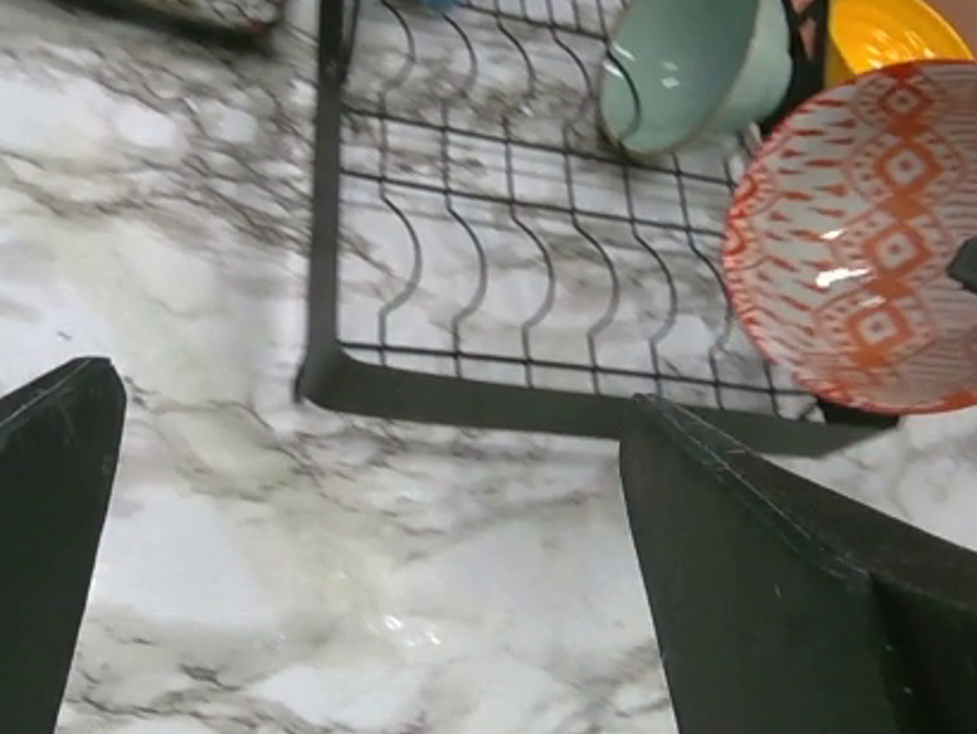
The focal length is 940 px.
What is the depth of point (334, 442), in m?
0.416
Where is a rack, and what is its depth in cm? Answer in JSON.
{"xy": [515, 277], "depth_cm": 48.7}
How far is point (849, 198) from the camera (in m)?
0.346
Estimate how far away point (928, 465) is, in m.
0.525
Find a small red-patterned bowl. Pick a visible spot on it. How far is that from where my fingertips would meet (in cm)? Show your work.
Where the fingertips would meet: pixel (357, 417), depth ≈ 14.9 cm
Small red-patterned bowl: pixel (911, 158), depth ≈ 33.3 cm
Forward = object depth − fingertip depth = 33.3 − 14.9 = 18.4 cm
Right of the fingertips ≈ 19.1 cm
Down from the fingertips ≈ -7.0 cm
Straight-line distance = √(forward² + right² + down²) = √(18.4² + 19.1² + (-7.0)²) = 27.4 cm
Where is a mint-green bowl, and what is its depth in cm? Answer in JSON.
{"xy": [701, 63], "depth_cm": 51.1}
